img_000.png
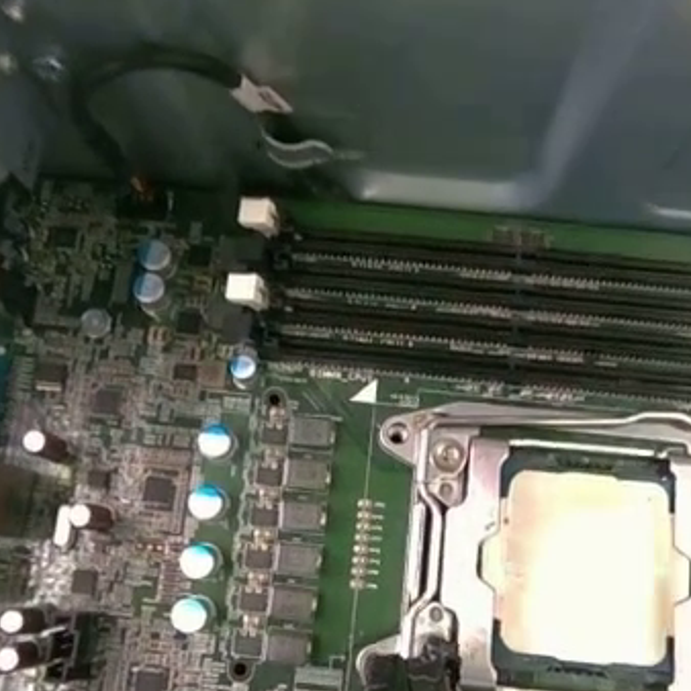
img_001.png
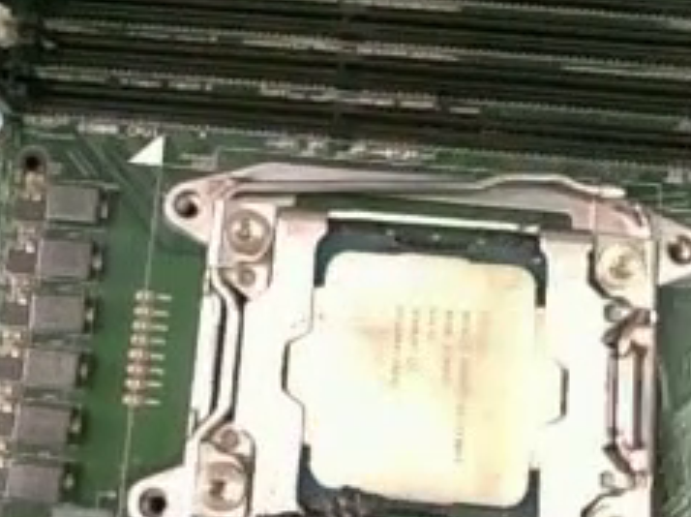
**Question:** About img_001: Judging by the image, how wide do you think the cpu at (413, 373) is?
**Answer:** 48 mm or so.

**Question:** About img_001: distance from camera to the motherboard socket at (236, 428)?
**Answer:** Maybe 213 mm.

